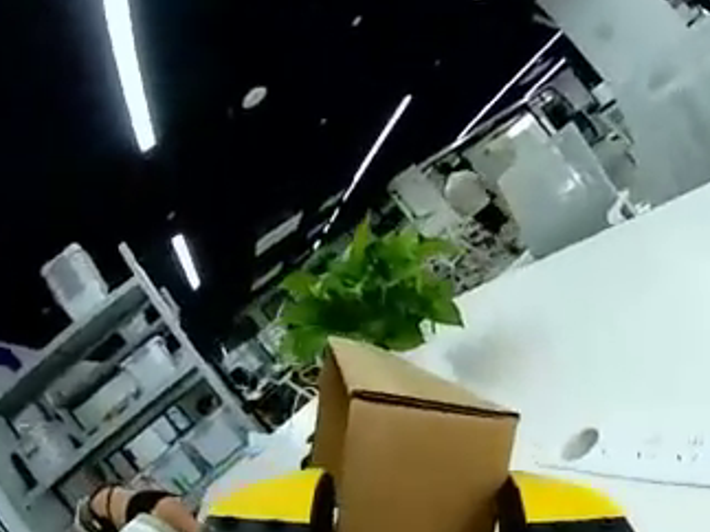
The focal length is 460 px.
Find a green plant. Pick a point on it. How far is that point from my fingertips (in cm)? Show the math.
Where the fingertips would meet: pixel (437, 457), depth: about 12.8 cm
Green plant: pixel (374, 293), depth: about 74.5 cm
Ahead = object depth - fingertip depth = 74.5 - 12.8 = 61.7 cm
Right of the fingertips: about -5.1 cm
Down from the fingertips: about -1.5 cm
Total distance = sqrt(ahead^2 + right^2 + down^2) = sqrt(61.7^2 + (-5.1)^2 + (-1.5)^2) = 61.9 cm
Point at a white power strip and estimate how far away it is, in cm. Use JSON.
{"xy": [693, 447], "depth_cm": 27.5}
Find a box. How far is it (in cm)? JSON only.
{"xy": [414, 447], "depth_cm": 10.2}
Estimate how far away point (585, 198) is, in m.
1.685
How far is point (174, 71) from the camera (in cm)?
242.3
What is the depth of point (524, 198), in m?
1.843
